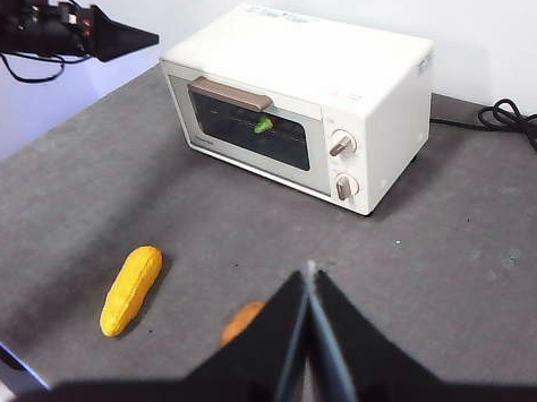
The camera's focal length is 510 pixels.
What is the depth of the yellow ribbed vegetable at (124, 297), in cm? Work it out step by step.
True span ~ 12.7 cm
Opposite edges: (105, 334), (152, 247)
Span in the image = sqrt((152 - 105)**2 + (334 - 247)**2) = 99 px
Depth = focal length * true span / span in the image = 510 * 12.7 / 99 = 65.4 cm
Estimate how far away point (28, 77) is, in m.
1.541
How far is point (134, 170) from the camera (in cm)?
89.4
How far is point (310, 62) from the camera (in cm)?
71.4
